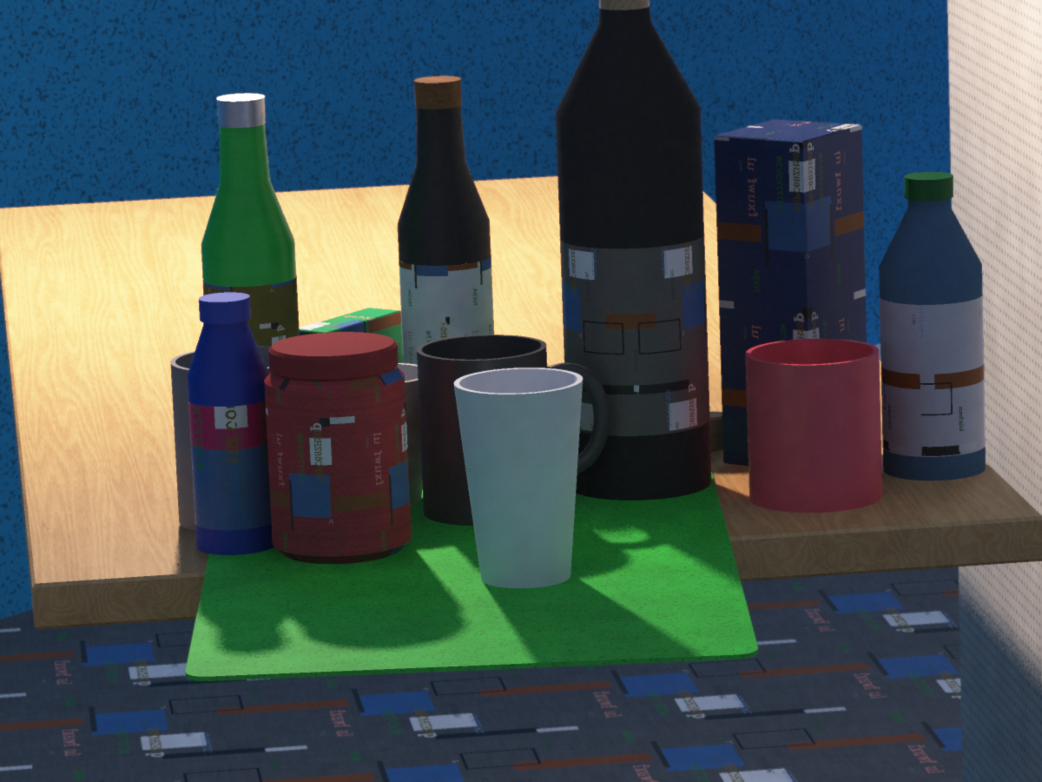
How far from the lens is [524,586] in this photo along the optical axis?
261.7 cm

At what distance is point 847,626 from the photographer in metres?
5.946

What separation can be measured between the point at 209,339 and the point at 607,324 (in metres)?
0.252

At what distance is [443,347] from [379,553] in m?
0.175

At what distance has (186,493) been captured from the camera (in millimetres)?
2785

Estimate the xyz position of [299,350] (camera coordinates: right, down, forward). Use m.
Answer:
(-0.128, -0.023, 2.683)

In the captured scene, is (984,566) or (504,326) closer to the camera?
(504,326)

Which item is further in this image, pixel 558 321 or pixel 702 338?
pixel 558 321

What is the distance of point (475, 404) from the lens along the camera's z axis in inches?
102.15

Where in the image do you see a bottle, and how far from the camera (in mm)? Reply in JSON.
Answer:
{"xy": [229, 431], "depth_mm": 2705}

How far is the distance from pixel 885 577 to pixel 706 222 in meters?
2.449

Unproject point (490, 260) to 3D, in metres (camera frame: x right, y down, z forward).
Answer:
(-0.020, -0.084, 3.001)

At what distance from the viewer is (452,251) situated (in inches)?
117.20

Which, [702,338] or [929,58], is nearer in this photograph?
[702,338]

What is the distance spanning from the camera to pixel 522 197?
3.941 m

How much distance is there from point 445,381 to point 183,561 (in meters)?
0.189

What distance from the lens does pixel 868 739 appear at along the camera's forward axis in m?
5.436

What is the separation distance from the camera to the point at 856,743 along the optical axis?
542.4 cm
